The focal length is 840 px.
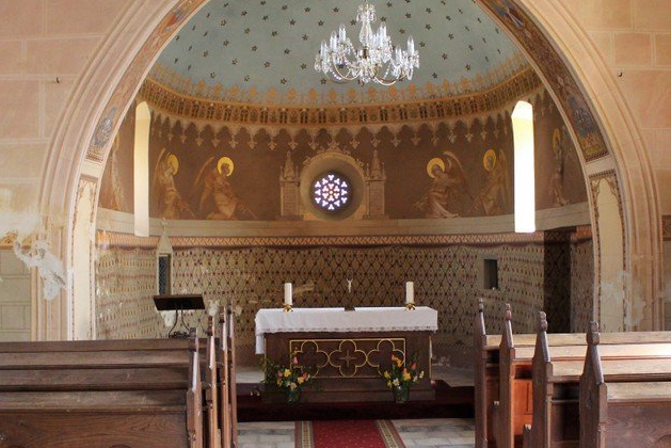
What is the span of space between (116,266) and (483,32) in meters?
6.79

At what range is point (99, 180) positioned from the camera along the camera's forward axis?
402 inches

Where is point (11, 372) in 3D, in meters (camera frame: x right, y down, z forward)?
(-1.81, 0.83, 4.64)

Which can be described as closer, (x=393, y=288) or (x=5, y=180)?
(x=5, y=180)

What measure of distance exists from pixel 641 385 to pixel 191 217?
11681mm

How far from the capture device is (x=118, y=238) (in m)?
12.6

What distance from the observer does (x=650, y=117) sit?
961 centimetres

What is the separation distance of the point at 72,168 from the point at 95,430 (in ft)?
19.7

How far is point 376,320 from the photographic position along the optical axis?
427 inches

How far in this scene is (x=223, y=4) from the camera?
1358cm

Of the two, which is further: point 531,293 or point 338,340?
point 531,293

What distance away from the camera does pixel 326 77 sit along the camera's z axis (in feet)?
50.1

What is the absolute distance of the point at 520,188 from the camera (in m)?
13.9

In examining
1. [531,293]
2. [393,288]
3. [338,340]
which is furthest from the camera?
[393,288]

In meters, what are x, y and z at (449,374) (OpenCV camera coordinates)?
(1.81, 2.39, 13.10)

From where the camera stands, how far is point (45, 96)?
9.55 metres

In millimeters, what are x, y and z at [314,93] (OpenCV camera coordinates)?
(-392, -2404, 15569)

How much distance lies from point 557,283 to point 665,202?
306 centimetres

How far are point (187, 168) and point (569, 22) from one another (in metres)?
7.72

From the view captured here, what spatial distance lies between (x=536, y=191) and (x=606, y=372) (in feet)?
30.1

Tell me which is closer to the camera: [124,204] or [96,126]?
[96,126]

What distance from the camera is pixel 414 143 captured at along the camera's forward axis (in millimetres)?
15627

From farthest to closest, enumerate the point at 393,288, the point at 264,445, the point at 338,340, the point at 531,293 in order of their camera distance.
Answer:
the point at 393,288 > the point at 531,293 > the point at 338,340 > the point at 264,445
